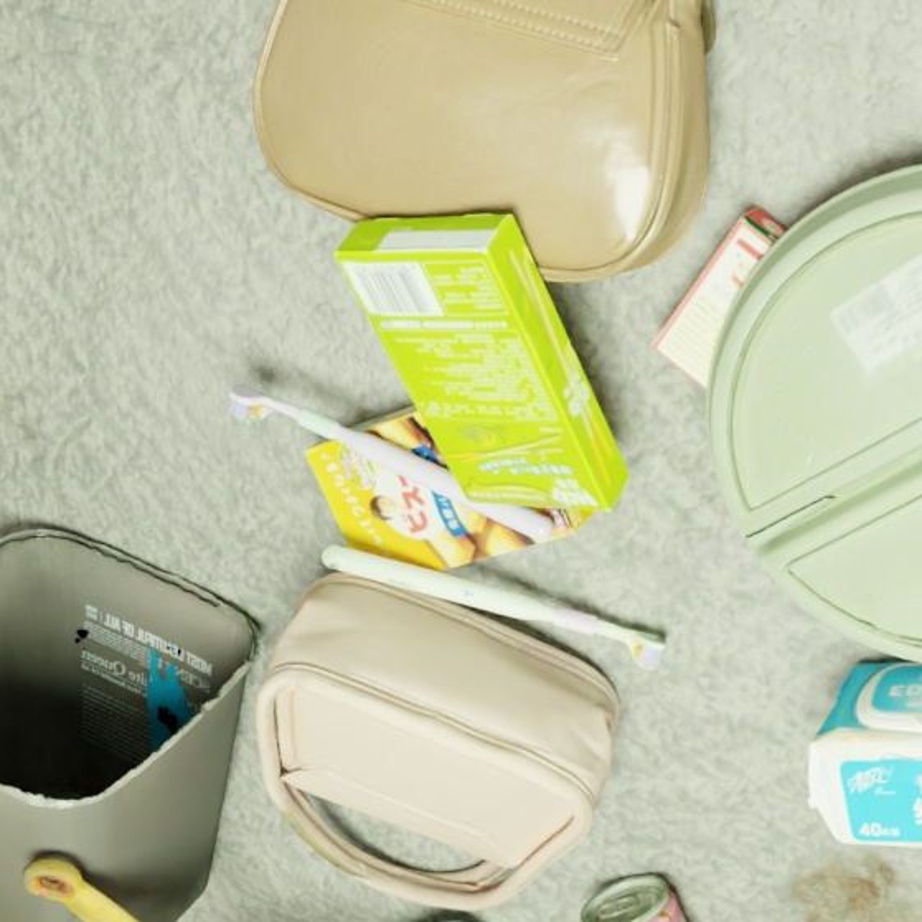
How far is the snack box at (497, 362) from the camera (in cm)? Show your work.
Edge pixels: (415, 218), (561, 508)
Real span ≈ 14.9 cm
Span in pixels = sqrt((561 - 415)^2 + (508 - 218)^2) = 325 px
Focal length ≈ 1510 px
Depth = focal length * real span / span in pixels = 1510 * 14.9 / 325 = 69.2 cm
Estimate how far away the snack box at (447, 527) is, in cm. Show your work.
Edge pixels: (305, 451), (587, 518)
Real span ≈ 15.4 cm
Span in pixels = sqrt((587 - 305)^2 + (518 - 451)^2) = 290 px
Depth = focal length * real span / span in pixels = 1510 * 15.4 / 290 = 80.2 cm
